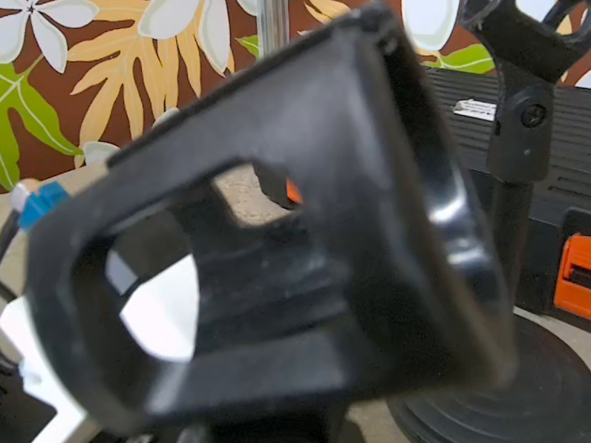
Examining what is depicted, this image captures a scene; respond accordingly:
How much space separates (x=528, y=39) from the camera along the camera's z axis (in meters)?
0.198

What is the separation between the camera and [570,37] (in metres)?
0.198

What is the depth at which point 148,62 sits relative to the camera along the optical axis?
0.677 meters

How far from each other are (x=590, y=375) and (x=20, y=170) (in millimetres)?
607

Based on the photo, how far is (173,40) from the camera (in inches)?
27.32

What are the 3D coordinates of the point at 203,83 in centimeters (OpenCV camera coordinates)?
(-14.6, -20.3, 75.6)

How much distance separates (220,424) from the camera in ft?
0.238

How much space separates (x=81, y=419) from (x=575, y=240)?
291 mm

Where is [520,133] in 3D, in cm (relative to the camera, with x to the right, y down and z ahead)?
(9.5, -3.6, 22.0)

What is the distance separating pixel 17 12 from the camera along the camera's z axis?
1.764ft

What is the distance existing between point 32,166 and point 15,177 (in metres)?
0.024

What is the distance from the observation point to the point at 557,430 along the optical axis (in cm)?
25.9

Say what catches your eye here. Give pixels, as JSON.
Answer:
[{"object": "microphone clip", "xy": [319, 113]}]

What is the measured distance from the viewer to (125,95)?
2.196ft
